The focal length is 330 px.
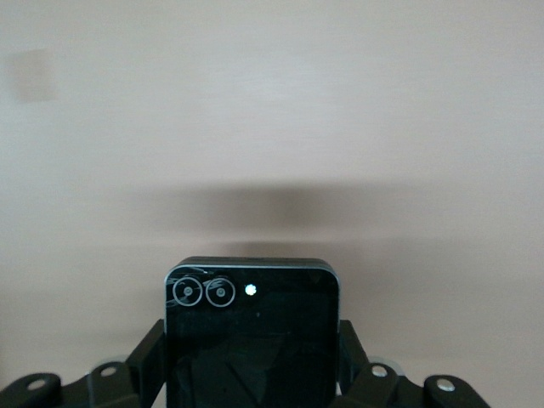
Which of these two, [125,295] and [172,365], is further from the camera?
[125,295]

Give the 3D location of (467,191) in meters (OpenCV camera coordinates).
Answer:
(0.124, -0.010, 0.211)

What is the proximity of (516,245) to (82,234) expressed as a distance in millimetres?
290

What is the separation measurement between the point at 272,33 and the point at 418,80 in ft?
0.305

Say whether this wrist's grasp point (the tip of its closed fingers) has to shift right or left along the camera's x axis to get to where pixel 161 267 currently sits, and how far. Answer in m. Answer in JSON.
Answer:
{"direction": "left", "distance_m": 0.066}

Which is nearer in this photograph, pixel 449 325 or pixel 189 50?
pixel 189 50

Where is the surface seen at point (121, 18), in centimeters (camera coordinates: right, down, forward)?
(-9.2, -11.4, 19.6)

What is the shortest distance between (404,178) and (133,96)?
0.178 meters

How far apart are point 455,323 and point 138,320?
0.723 ft

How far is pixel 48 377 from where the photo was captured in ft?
0.347

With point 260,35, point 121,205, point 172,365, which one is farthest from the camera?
point 121,205

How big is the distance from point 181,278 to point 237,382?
48mm

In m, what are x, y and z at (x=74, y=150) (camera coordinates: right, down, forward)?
(-0.129, -0.037, 0.211)

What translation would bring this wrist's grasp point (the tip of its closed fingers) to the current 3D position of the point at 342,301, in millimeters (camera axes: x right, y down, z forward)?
(57, 2, 60)

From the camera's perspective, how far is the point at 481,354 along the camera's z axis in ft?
0.753

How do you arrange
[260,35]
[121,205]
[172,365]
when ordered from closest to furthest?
1. [172,365]
2. [260,35]
3. [121,205]

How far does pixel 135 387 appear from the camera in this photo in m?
0.114

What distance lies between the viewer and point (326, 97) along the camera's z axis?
0.202 metres

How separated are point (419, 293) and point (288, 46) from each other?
7.15 inches

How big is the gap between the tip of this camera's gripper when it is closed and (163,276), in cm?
9.0

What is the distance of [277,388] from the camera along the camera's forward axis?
0.132 m

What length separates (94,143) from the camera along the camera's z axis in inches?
8.27

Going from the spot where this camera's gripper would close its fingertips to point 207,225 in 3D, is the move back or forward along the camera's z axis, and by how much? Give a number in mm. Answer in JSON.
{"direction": "forward", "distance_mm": 53}

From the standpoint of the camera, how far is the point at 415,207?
21.3 centimetres

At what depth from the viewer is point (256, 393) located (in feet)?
0.433

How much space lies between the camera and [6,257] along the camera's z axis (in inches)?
8.85
